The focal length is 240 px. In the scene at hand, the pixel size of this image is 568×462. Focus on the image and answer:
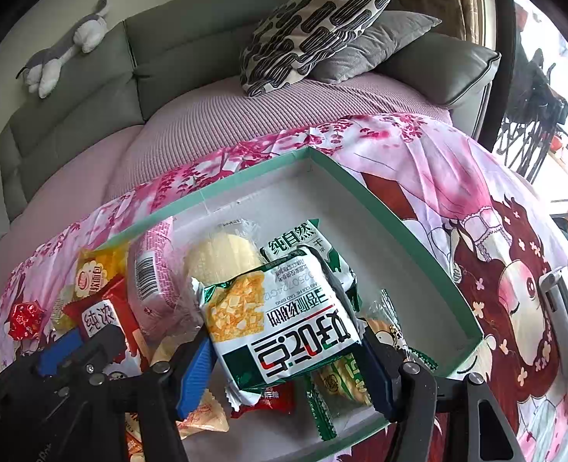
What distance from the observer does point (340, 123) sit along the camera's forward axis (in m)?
0.325

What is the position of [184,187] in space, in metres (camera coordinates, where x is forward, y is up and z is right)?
(0.273, 0.055, -0.122)

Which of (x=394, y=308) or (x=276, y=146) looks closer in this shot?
(x=394, y=308)

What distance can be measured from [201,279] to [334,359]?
0.089m

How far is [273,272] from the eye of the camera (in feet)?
0.343

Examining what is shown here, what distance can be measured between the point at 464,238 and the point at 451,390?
0.158 meters

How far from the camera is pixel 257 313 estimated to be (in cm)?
9.6

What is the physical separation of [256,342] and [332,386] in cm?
5.2

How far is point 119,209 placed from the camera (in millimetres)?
285

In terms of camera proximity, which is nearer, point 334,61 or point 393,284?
point 393,284

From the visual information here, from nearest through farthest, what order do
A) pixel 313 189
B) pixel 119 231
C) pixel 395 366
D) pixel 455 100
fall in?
pixel 395 366, pixel 313 189, pixel 119 231, pixel 455 100

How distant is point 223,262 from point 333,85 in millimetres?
435

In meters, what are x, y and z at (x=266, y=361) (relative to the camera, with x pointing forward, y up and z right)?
(0.088, -0.054, -0.008)

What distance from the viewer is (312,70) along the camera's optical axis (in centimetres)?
42.1

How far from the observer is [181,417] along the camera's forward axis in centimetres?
5.5

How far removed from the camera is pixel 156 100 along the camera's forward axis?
683 millimetres

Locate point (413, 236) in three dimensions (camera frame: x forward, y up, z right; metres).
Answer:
(0.148, -0.002, 0.090)

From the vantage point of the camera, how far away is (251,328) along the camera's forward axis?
94 mm

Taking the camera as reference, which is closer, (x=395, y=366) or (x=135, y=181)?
(x=395, y=366)

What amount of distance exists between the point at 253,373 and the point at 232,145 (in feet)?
1.048

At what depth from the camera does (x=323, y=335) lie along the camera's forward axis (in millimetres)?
91

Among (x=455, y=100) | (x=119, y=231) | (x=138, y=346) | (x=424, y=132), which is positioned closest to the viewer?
(x=138, y=346)

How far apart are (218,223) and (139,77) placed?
86.8 centimetres
